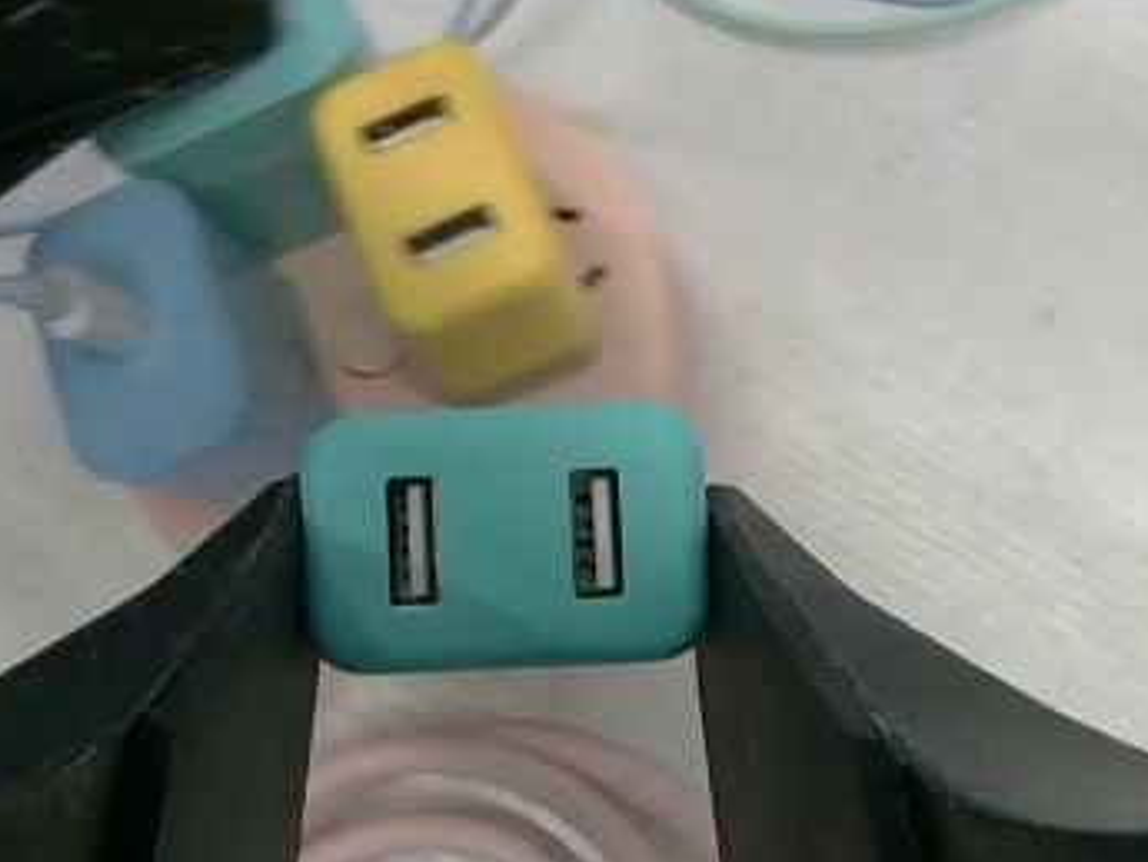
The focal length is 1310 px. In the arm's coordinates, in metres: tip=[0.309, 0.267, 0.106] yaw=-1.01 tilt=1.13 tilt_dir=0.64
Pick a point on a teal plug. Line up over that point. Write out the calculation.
Teal plug: pixel (504, 540)
Where the gripper would land: (510, 517)
Error right in the image ≈ 0.003 m
Error up in the image ≈ -0.005 m
Image right, in the arm's axes = (cos(yaw), sin(yaw)) = (cos(-1.01), sin(-1.01)) = (0.532, -0.847)
Image up, in the arm's axes = (-sin(yaw), cos(yaw)) = (0.847, 0.532)
Move = error right · image right + error up · image up = 0.003 · (0.532, -0.847) + (-0.005) · (0.847, 0.532) = (-0.003, -0.005) m
New position = tip + move = (0.309, 0.267) + (-0.003, -0.005) = (0.306, 0.262) m
Length of the move = √((-0.003)² + (-0.005)²) = 0.006 m
Lined up already (within 0.02 m)? 0.006 < 0.02, so yes
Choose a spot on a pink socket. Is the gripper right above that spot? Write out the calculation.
Pink socket: pixel (637, 267)
Where the gripper would land: (510, 517)
Error right in the image ≈ 0.007 m
Error up in the image ≈ 0.057 m
Image right, in the arm's axes = (cos(yaw), sin(yaw)) = (cos(-1.01), sin(-1.01)) = (0.532, -0.847)
Image up, in the arm's axes = (-sin(yaw), cos(yaw)) = (0.847, 0.532)
Move = error right · image right + error up · image up = 0.007 · (0.532, -0.847) + 0.057 · (0.847, 0.532) = (0.052, 0.024) m
New position = tip + move = (0.309, 0.267) + (0.052, 0.024) = (0.361, 0.291) m
Length of the move = √(0.052² + 0.024²) = 0.057 m
Lined up (within 0.02 m)? 0.057 ≥ 0.02, so no
